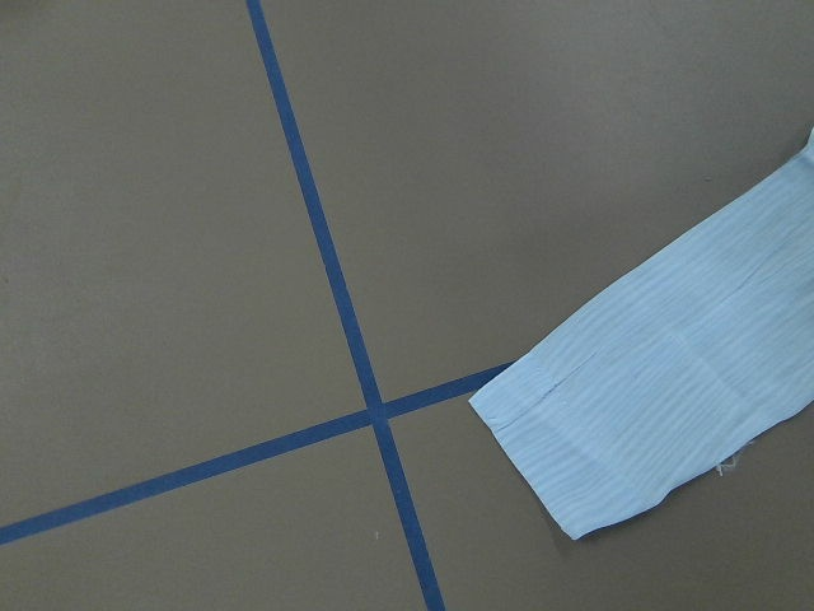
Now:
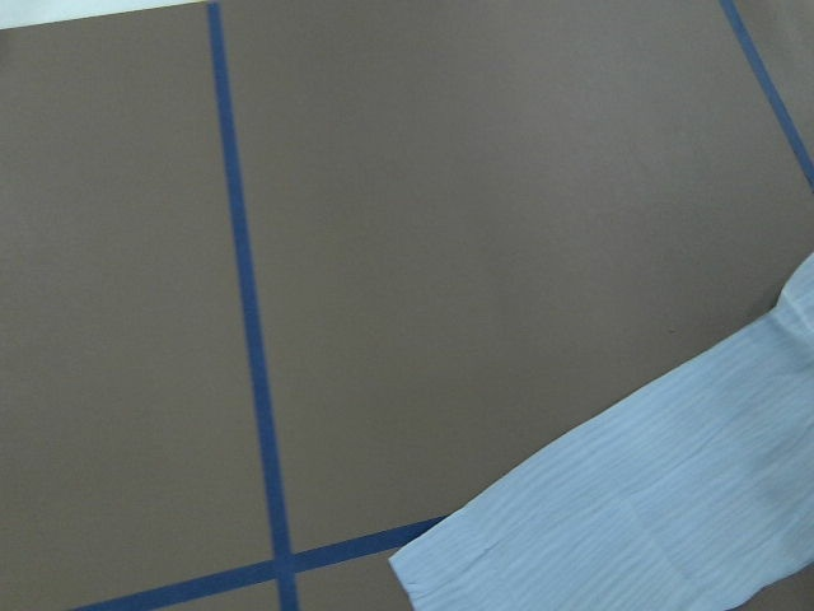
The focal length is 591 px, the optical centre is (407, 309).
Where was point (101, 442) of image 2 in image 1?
[202, 326]
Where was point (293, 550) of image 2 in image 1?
[383, 400]
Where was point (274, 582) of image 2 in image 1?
[370, 427]
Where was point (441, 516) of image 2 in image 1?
[510, 361]
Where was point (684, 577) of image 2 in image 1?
[739, 393]
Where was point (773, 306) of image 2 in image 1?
[804, 145]
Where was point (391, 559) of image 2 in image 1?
[470, 400]
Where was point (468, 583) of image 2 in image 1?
[541, 414]
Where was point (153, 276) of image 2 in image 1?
[226, 182]
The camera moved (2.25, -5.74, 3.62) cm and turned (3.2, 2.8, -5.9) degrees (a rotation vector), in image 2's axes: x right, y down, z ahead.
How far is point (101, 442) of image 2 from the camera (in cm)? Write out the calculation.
Same point in image 1: (202, 326)
Lens distortion: small
Without the rotation = (202, 326) rotated by (-3.2, -2.8, 5.9) degrees = (166, 337)
Parallax in y = 337 - 442 = -105 px
Pixels from centre = 337 - 309 = 28 px
Depth = (focal length * move down - pixels from centre * move ahead) / parallax = (591 * (-5.74) - 28 * 3.62) / (-105) = (-3392.34 - 101.36) / (-105) = -3493.7 / (-105) = 33.3 cm
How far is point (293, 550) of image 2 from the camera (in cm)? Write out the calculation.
Same point in image 1: (383, 400)
Lens distortion: small
Without the rotation = (383, 400) rotated by (-3.2, -2.8, 5.9) degrees = (343, 430)
Parallax in y = 430 - 550 = -120 px
Pixels from centre = 430 - 309 = 121 px
Depth = (focal length * move down - pixels from centre * move ahead) / parallax = (591 * (-5.74) - 121 * 3.62) / (-120) = (-3392.34 - 438.02) / (-120) = -3830.36 / (-120) = 31.9 cm
